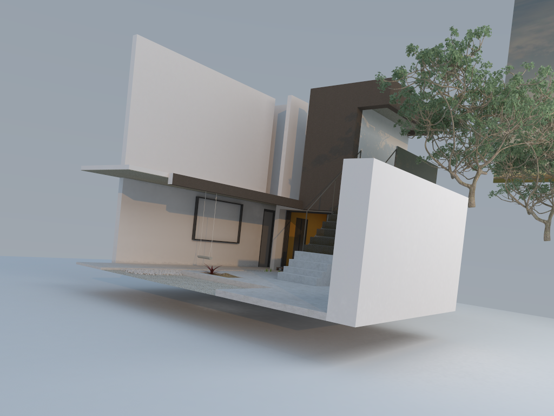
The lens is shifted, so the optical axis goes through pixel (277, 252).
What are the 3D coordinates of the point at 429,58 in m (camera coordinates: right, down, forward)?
(3.02, -3.86, 9.47)

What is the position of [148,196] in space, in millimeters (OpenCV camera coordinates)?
(-3442, -1507, 12796)

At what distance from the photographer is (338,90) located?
1425cm

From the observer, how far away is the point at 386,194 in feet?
22.9

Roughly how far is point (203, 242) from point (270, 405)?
32.4 ft

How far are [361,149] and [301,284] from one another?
5273 millimetres

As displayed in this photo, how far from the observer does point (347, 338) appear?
359 inches

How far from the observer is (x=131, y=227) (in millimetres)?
12495

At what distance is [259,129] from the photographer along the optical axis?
52.2ft

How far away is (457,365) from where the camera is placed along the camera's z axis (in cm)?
779

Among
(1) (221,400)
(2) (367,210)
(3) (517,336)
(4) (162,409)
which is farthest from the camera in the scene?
(3) (517,336)

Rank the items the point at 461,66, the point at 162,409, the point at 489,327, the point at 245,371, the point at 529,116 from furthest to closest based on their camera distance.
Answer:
1. the point at 489,327
2. the point at 529,116
3. the point at 461,66
4. the point at 245,371
5. the point at 162,409

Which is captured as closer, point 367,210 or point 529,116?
point 367,210

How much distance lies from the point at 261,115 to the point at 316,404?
40.7 feet

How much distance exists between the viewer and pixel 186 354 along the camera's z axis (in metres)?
6.73

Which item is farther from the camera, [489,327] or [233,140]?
[233,140]

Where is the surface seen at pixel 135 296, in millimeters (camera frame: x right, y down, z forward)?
(-3417, 1046, 11537)

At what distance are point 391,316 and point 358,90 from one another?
8.50 m

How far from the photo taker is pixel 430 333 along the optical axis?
10.6 m

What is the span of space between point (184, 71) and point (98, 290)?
642 centimetres

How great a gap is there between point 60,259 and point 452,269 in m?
15.4

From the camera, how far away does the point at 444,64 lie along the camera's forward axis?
9913 millimetres
